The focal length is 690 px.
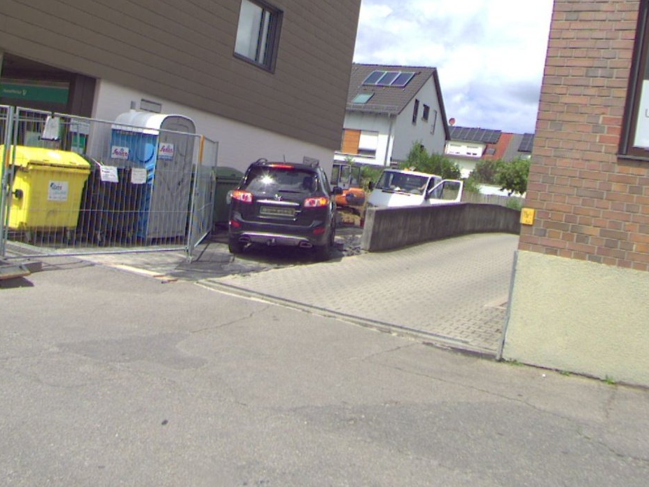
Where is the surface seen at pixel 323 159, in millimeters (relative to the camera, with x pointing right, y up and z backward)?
(-51, 2521, -21368)

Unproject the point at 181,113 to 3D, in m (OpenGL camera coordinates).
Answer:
(-3.17, 2.75, -14.89)

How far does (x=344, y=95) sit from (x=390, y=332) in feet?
49.8

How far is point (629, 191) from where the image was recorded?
6.49 meters

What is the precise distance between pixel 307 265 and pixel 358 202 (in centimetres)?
2055

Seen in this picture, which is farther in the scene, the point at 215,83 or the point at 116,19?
the point at 215,83

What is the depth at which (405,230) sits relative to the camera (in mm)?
15782

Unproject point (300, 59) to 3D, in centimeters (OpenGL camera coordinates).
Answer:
(-68, 494, -1900)

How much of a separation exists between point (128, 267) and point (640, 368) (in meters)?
6.30

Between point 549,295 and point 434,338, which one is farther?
point 434,338

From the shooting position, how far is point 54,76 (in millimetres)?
12437

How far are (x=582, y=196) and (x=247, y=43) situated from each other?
12265mm

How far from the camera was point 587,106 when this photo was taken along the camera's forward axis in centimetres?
660

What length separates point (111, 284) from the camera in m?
8.38

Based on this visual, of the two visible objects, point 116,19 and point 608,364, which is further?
point 116,19

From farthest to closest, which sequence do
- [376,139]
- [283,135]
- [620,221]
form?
[376,139] → [283,135] → [620,221]

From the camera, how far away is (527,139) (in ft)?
262

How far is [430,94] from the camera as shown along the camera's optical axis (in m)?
52.0

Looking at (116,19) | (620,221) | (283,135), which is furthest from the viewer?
(283,135)

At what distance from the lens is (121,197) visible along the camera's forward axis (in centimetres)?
1175

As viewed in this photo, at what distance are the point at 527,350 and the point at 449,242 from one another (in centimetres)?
1101

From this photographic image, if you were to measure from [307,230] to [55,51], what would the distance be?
5.28 meters

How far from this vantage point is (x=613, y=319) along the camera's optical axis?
6536mm
